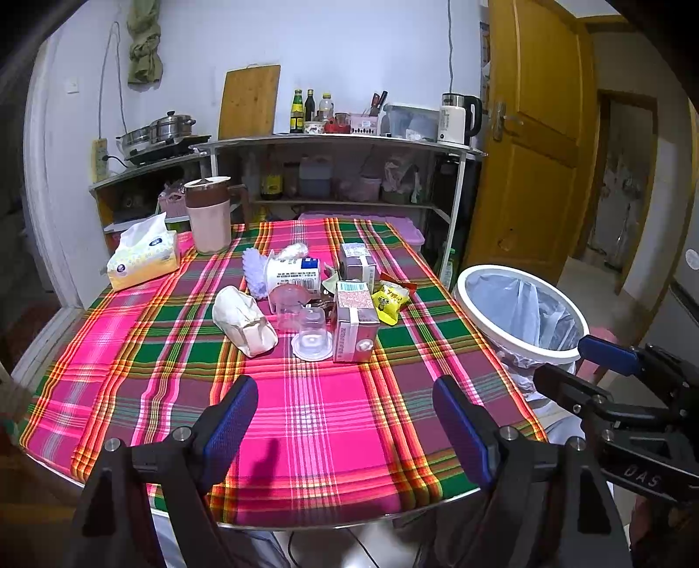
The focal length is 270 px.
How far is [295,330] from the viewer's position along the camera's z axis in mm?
294

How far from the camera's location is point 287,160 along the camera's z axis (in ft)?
3.92

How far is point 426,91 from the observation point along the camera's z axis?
1.07 meters

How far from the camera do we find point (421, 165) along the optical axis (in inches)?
50.09

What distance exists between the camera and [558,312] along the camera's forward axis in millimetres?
379

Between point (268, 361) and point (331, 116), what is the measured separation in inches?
49.07

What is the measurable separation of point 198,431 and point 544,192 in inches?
61.40

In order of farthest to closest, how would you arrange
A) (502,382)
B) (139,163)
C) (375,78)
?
(375,78) → (139,163) → (502,382)

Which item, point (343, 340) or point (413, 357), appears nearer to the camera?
point (343, 340)

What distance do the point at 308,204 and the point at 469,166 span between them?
34.18 inches

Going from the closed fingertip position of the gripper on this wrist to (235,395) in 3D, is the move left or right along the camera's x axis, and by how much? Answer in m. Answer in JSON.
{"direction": "left", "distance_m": 0.045}

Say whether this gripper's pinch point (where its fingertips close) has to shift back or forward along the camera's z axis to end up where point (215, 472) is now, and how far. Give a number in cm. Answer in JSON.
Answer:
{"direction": "back", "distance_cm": 6.3}

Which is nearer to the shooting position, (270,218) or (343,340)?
(343,340)

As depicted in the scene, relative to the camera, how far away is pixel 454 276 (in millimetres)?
1277

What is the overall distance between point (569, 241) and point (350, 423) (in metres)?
1.79

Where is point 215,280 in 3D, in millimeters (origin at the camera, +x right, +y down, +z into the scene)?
(-202, -39, 379)

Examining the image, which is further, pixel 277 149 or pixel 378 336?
pixel 277 149

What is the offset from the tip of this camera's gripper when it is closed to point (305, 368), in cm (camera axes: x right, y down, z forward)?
(-4.0, 2.6, 12.1)

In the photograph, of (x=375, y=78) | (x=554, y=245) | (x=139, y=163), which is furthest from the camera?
(x=554, y=245)

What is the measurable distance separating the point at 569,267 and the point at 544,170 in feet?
4.78

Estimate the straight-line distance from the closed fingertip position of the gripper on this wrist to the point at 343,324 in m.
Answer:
0.10

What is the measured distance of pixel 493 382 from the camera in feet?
0.78

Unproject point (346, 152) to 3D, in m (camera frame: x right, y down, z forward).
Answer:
(0.000, -0.817, 1.267)

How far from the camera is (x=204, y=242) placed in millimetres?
437

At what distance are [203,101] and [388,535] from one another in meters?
1.99

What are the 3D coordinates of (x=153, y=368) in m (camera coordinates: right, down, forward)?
(-0.207, 0.067, 0.228)

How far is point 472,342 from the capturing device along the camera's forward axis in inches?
11.36
